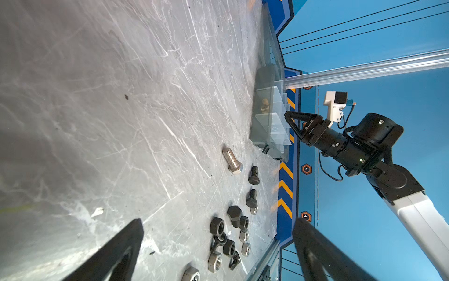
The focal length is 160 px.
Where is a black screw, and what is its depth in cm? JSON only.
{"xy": [253, 179], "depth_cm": 38.2}
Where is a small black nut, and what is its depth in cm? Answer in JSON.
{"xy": [217, 223], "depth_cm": 24.6}
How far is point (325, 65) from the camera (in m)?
0.703
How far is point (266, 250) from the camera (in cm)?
54.7
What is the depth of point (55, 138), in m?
0.100
